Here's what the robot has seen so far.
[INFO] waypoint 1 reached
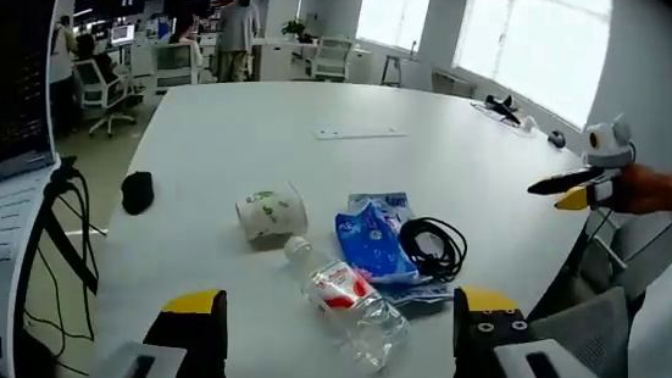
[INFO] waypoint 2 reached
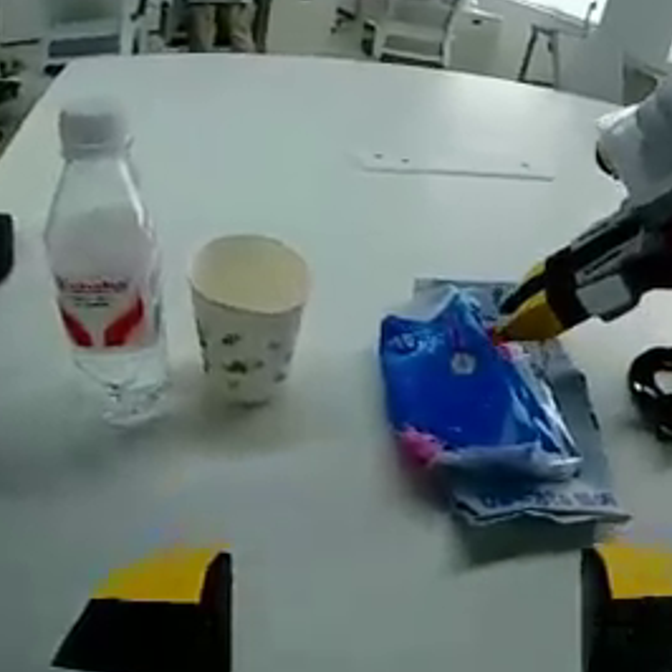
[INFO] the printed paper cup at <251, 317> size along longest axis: 97 mm
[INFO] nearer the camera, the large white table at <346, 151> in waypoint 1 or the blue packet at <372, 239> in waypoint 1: the blue packet
